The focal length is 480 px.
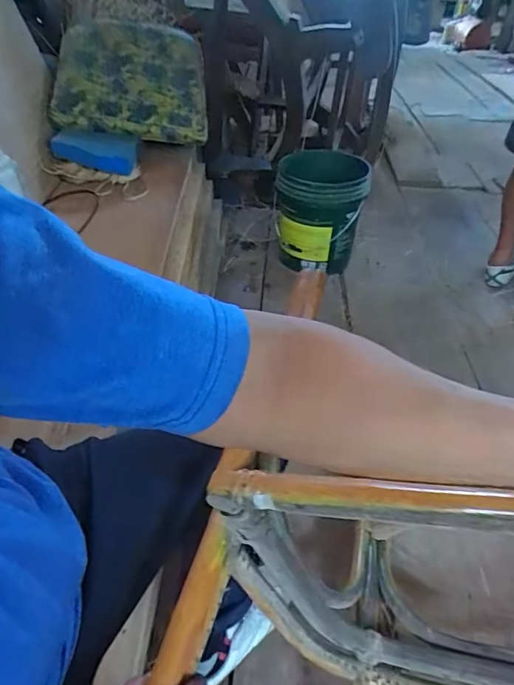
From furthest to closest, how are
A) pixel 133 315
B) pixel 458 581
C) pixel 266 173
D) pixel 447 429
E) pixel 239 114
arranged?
pixel 239 114 → pixel 266 173 → pixel 458 581 → pixel 447 429 → pixel 133 315

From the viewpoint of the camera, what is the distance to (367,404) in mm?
276

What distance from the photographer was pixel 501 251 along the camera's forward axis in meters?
1.489

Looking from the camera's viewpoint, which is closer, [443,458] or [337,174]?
[443,458]

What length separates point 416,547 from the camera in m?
0.894

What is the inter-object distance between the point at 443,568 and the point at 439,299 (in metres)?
0.920

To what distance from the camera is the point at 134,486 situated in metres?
0.546

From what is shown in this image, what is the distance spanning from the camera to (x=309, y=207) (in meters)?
1.416

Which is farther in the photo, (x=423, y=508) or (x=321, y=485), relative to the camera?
(x=321, y=485)

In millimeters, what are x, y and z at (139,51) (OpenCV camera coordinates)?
(-354, -876, 1428)

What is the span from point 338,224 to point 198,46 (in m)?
0.748

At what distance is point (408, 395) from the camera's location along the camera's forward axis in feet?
0.932

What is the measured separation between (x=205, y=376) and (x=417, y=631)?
2.165 feet

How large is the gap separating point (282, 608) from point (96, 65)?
1533 mm

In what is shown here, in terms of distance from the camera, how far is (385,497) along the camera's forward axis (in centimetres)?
38.3

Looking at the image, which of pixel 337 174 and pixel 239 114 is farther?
pixel 239 114

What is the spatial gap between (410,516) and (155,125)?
1.358 metres

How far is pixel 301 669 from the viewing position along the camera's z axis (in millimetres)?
754

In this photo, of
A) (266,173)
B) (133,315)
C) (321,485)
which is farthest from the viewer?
(266,173)

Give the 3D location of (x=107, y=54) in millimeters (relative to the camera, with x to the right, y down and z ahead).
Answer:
(-455, -876, 1446)

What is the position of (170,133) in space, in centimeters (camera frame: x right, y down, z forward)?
(-25.6, -62.3, 141.4)

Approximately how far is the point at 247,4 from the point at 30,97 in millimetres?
914

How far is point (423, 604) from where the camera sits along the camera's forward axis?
2.654 ft
